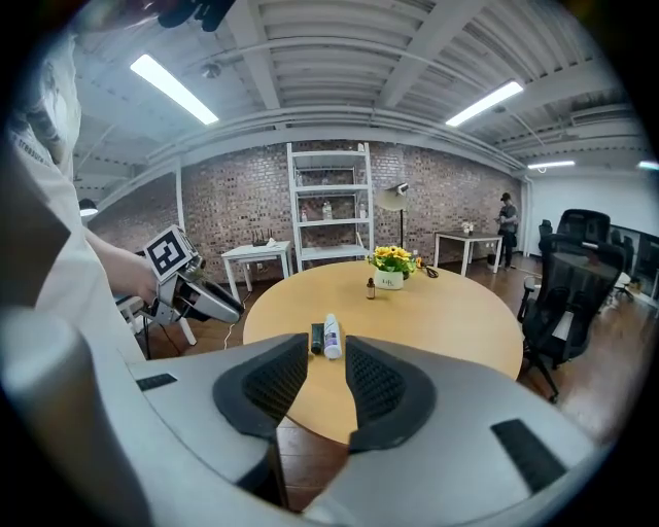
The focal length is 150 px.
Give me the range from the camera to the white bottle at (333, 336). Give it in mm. Around 349 mm.
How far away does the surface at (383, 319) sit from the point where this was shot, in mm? Around 445 mm.
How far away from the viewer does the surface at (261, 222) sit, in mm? Around 2477 mm.
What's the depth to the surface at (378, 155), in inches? Around 92.7 in.
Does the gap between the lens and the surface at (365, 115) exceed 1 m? Yep.
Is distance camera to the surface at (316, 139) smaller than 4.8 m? Yep.
